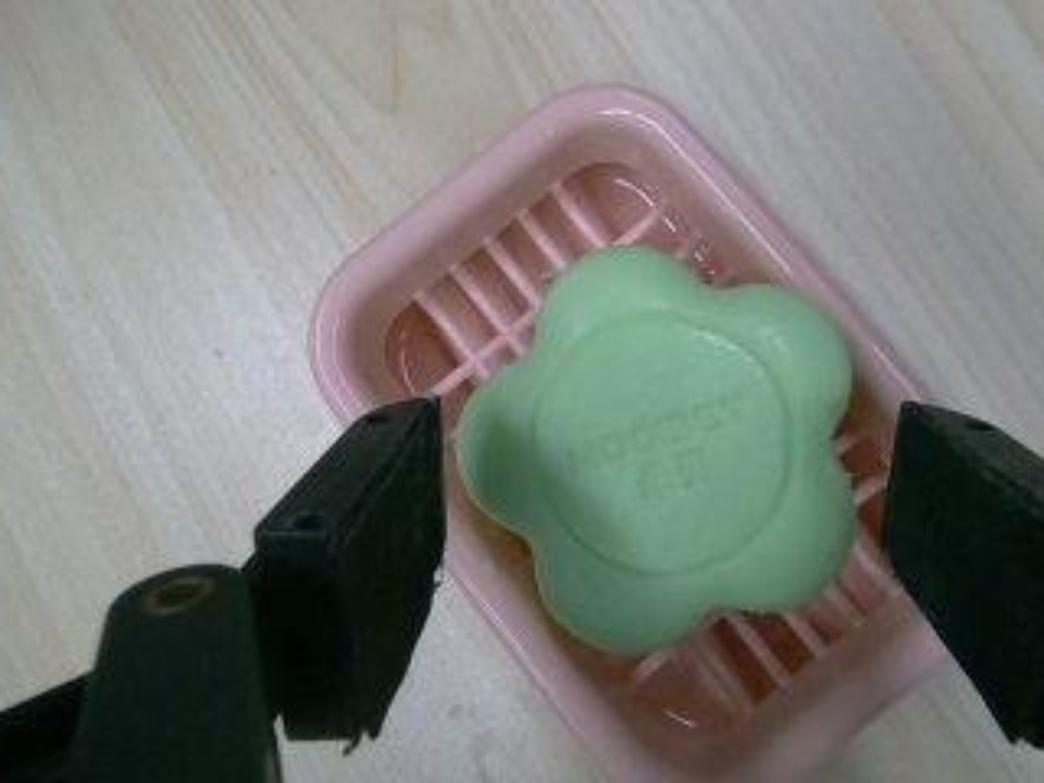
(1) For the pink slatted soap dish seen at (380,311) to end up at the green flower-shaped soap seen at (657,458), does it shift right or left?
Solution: right
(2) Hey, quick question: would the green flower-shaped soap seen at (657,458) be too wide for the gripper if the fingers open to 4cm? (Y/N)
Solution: Y
